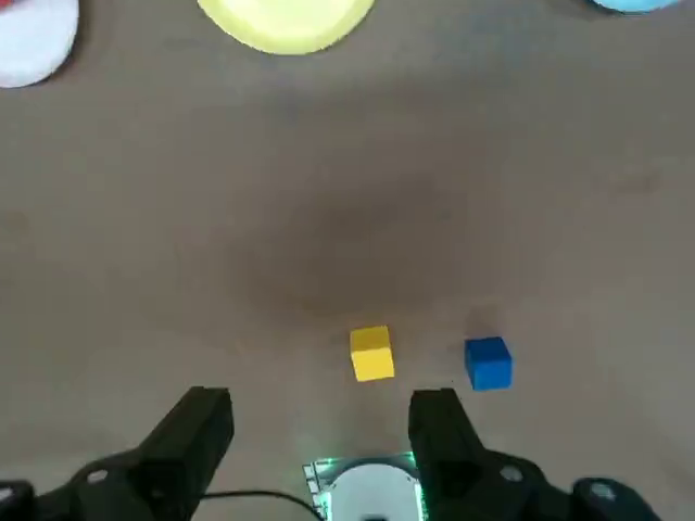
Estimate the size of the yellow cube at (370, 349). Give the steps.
Real size ≈ 6.6 cm
Opposite edges: (367, 328), (375, 379)
Size in the image = √((375 - 367)² + (379 - 328)²) = 52 px
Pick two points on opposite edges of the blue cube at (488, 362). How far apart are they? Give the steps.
Real size ≈ 6.4 cm
Opposite edges: (486, 339), (491, 388)
Size in the image = √((491 - 486)² + (388 - 339)²) = 49 px
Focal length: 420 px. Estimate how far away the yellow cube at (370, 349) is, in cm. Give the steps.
Depth = focal length × real size / size in the image = 420 × 6.6 / 52 = 53.3 cm
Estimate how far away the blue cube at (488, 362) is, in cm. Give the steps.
Depth = focal length × real size / size in the image = 420 × 6.4 / 49 = 54.9 cm
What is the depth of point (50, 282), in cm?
52.1
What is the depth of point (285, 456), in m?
0.684
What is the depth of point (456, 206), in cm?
48.2
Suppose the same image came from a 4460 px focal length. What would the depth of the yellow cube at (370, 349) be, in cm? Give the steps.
Depth = focal length × real size / size in the image = 4460 × 6.6 / 52 = 566.1 cm
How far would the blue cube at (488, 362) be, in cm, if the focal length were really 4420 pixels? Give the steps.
Depth = focal length × real size / size in the image = 4420 × 6.4 / 49 = 577.3 cm
